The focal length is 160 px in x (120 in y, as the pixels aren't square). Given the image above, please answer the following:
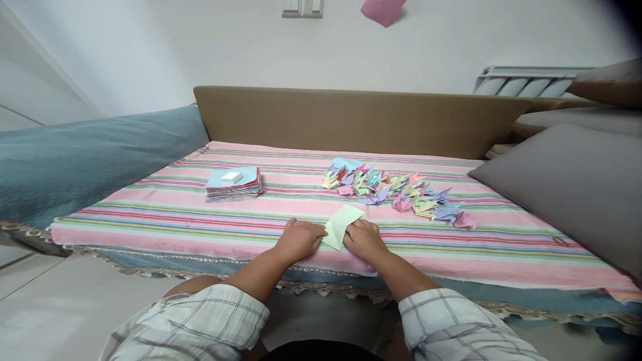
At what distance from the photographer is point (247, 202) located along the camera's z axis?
475 millimetres

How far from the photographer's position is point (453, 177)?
65.0 centimetres

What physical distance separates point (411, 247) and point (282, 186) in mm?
457

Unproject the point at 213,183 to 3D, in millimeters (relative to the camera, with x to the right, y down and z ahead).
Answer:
(-285, 8, 453)

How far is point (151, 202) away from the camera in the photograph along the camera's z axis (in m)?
0.463

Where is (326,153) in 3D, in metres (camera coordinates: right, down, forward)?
(0.049, -0.155, 0.680)

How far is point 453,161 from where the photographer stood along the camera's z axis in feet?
2.699

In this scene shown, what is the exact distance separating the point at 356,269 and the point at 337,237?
9.5 cm

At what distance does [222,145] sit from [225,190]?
1.906 feet

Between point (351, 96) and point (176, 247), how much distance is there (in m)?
0.998

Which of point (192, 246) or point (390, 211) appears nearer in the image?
point (192, 246)

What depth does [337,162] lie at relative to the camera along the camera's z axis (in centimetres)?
69.1

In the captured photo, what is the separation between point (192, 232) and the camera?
1.267ft

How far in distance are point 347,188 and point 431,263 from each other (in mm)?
288

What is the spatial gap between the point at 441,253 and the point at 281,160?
59.6 centimetres

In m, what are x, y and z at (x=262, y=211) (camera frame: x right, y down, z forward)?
(-0.144, 0.110, 0.441)

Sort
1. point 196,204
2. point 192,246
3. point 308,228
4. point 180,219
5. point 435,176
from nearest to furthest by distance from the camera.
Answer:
point 308,228 < point 192,246 < point 180,219 < point 196,204 < point 435,176

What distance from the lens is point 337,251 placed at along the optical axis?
350 mm

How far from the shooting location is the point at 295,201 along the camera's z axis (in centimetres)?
47.5

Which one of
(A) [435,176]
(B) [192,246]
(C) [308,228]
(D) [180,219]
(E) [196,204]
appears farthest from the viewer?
(A) [435,176]

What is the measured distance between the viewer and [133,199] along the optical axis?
0.471 m

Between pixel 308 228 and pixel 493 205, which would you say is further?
pixel 493 205

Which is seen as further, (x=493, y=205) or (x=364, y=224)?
(x=493, y=205)
